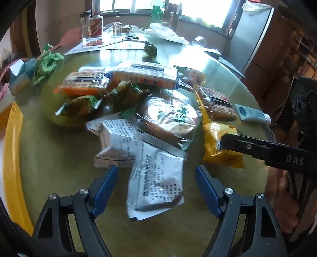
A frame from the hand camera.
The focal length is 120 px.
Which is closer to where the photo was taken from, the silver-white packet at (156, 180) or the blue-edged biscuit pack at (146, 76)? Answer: silver-white packet
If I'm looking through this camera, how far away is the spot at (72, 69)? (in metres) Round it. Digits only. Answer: 0.23
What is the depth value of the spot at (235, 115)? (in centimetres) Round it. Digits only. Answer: 19
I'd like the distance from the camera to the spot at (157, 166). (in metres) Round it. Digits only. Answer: 0.12
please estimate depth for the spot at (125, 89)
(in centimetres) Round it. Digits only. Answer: 15
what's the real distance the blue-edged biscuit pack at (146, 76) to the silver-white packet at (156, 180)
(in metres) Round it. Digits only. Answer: 0.15
